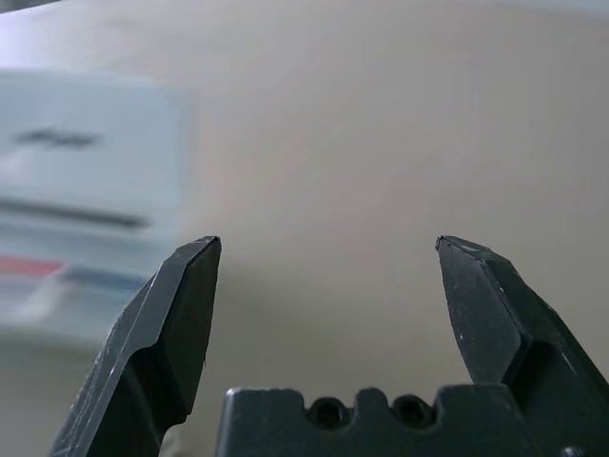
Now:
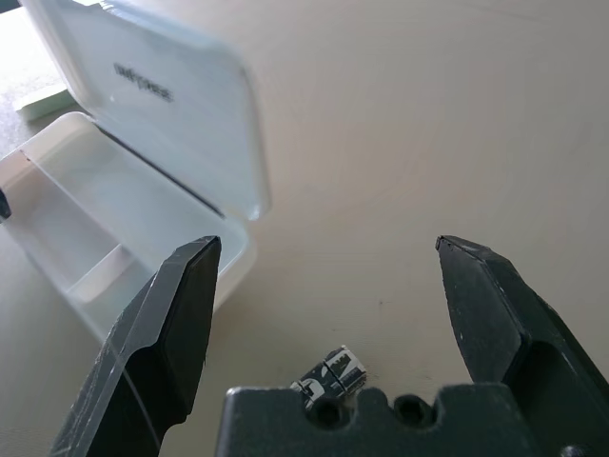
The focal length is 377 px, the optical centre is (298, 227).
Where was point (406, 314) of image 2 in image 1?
[246, 370]
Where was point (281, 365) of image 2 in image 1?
hidden
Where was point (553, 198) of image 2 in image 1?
[378, 247]
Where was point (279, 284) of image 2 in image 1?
hidden
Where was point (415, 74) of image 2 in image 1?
[269, 138]
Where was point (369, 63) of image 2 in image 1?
[228, 127]
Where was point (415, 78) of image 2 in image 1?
[268, 142]
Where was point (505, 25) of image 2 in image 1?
[347, 98]
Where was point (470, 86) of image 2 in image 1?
[316, 149]
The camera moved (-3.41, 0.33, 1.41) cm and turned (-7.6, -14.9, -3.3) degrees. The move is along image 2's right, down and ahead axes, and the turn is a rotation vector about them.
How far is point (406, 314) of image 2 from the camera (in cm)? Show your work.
In image 1: (246, 370)
Lens distortion: small
Without the rotation = (246, 370) rotated by (7.6, 14.9, 3.3) degrees = (338, 314)
Disparity in x = 338 - 406 = -68 px
Pixels from centre = 338 - 298 = 40 px
Depth = (focal length * move right - pixels from centre * move ahead) / disparity = (377 * (-3.41) - 40 * 1.41) / (-68) = (-1285.57 - 56.4) / (-68) = -1341.97 / (-68) = 19.7 cm
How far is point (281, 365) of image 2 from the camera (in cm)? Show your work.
In image 1: hidden, so can't triangulate
Depth by eye ≈ 18.6 cm
